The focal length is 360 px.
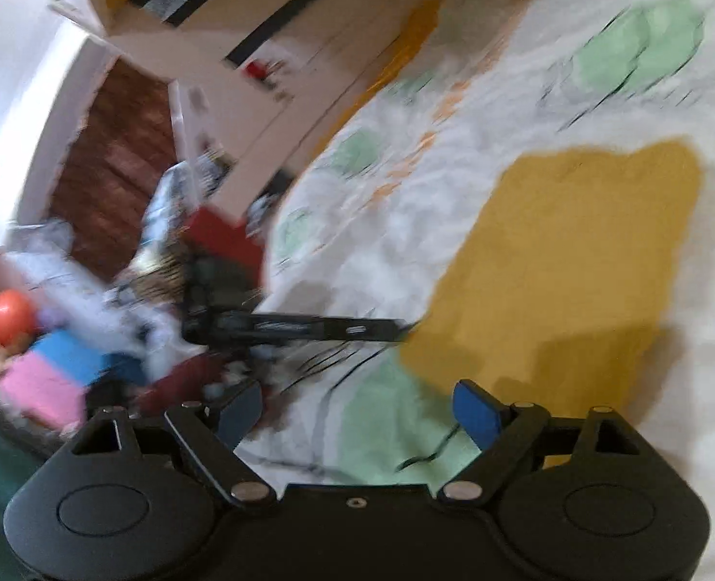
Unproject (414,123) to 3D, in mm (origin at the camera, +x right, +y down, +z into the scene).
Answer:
(129, -379, 752)

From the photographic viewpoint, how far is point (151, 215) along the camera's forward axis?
75.29 inches

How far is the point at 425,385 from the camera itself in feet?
0.870

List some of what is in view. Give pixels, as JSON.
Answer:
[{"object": "cloth", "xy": [562, 266]}]

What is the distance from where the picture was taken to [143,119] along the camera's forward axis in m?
2.124

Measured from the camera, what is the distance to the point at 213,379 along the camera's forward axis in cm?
28.2

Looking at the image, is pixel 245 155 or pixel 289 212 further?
pixel 245 155

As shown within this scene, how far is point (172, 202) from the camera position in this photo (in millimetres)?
1771

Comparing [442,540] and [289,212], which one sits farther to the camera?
[289,212]

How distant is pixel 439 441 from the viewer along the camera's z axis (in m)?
0.220

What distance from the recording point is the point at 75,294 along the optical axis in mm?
2244

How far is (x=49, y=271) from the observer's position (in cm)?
213.3

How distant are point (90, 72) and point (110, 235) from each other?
134.8 cm

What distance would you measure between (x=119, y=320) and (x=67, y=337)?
582 mm

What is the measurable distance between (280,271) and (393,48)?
36.81 inches

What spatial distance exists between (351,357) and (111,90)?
290.2 centimetres

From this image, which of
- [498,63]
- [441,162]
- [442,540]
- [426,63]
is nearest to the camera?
[442,540]

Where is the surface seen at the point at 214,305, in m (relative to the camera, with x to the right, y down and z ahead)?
(-0.115, 0.011, 0.275)
